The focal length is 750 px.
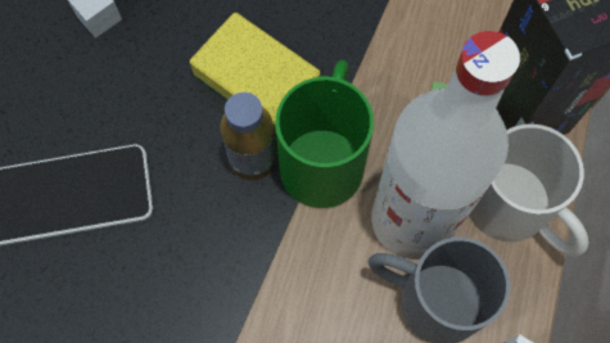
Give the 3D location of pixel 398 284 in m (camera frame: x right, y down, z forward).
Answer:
(0.079, 0.096, 0.638)

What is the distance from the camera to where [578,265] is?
0.94 meters

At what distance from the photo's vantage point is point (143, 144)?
70.5 cm

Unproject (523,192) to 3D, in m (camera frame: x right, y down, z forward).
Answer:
(0.197, 0.019, 0.687)

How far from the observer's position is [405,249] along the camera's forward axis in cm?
64.6

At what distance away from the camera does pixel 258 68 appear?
697mm

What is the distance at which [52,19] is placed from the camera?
752 mm

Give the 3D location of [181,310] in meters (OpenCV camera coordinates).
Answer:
(-0.108, 0.121, 0.651)

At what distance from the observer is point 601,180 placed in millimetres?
936

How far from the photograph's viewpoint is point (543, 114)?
620 mm

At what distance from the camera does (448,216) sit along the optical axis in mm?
546

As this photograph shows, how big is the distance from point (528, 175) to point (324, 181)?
20.4 cm

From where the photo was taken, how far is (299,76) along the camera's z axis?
0.69 m
